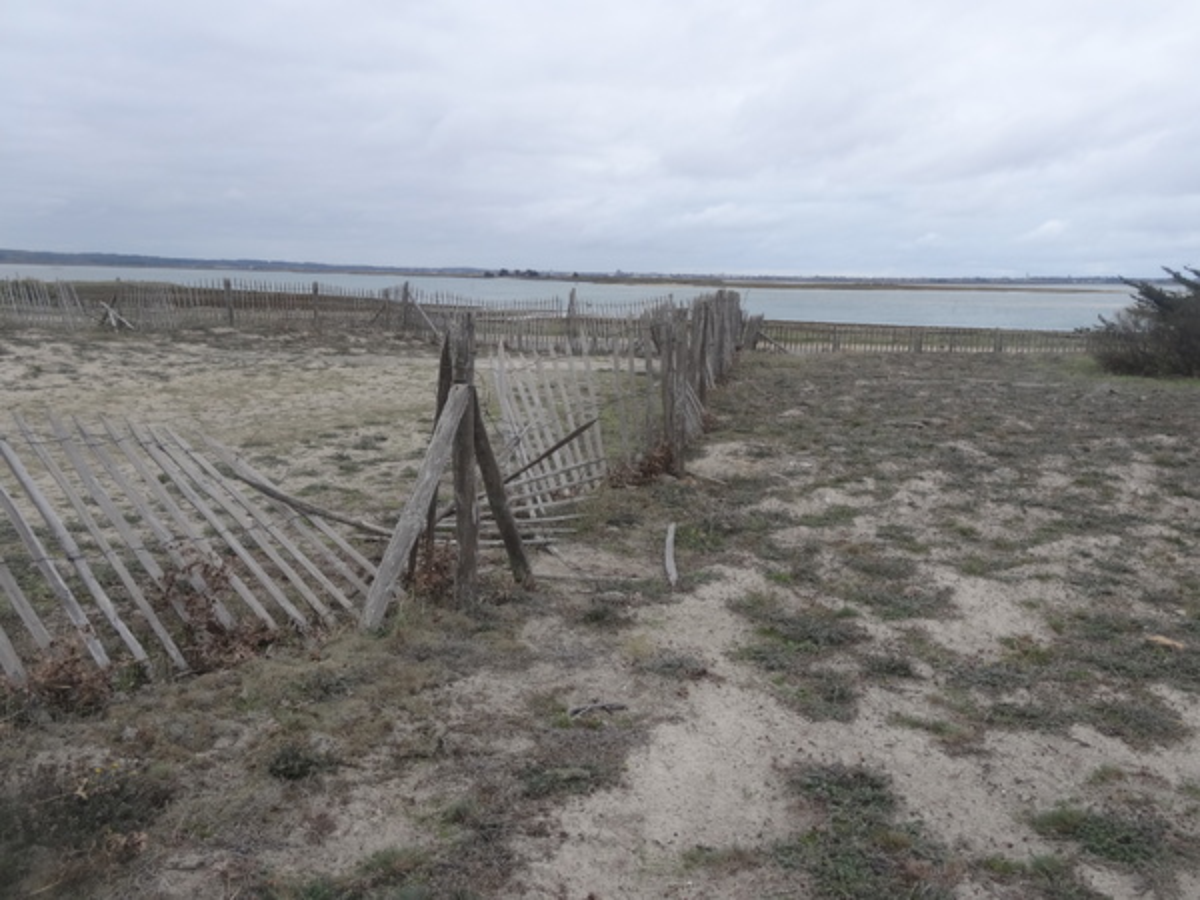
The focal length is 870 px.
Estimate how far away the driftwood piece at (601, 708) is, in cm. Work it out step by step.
Edges: (566, 712), (626, 704)
Physical size: about 25.5 cm
Size in the image = sqrt((626 - 566)^2 + (712 - 704)^2) = 61 px
Distance from the camera = focal length * physical size / size in the image = 870 * 25.5 / 61 = 363.7 cm
